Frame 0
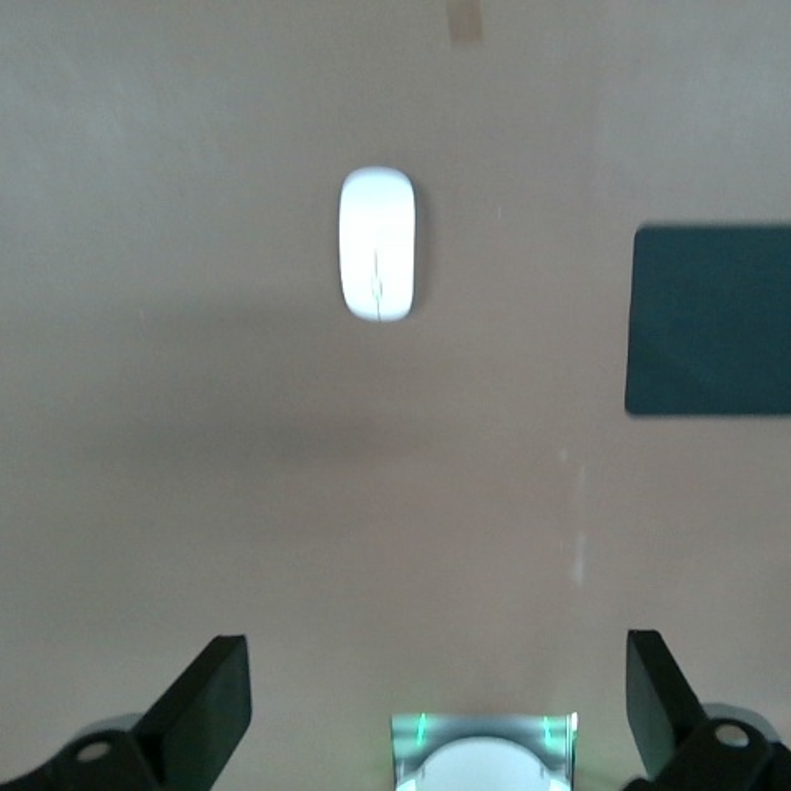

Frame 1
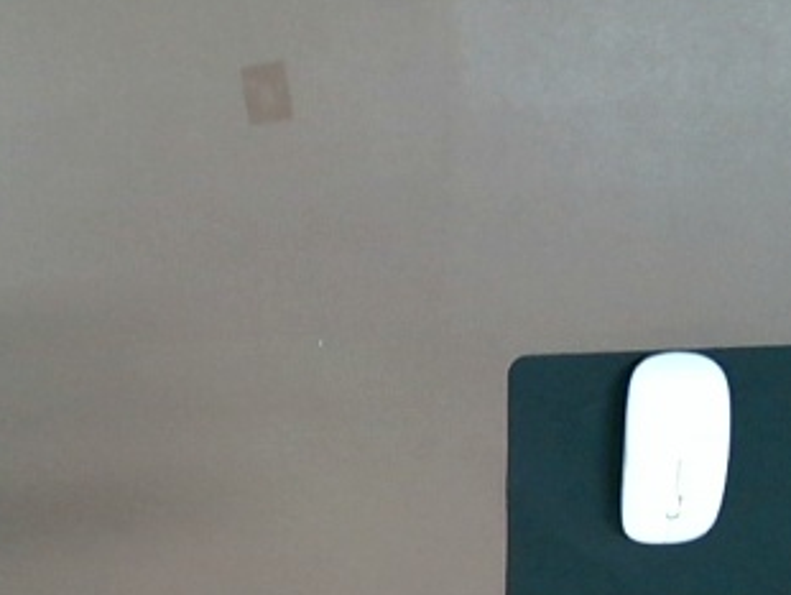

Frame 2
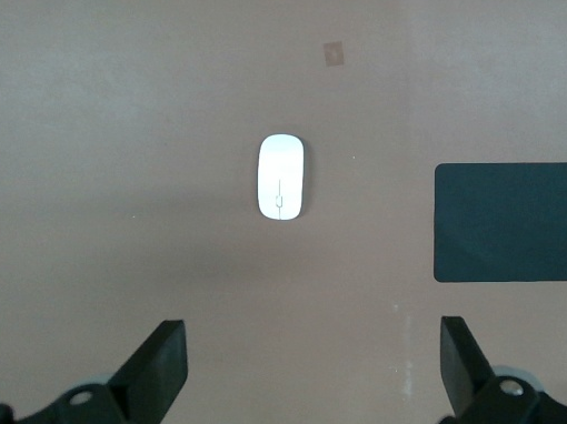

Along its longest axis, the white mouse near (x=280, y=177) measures 11.3 centimeters.
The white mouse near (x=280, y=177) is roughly 6.1 centimeters across.
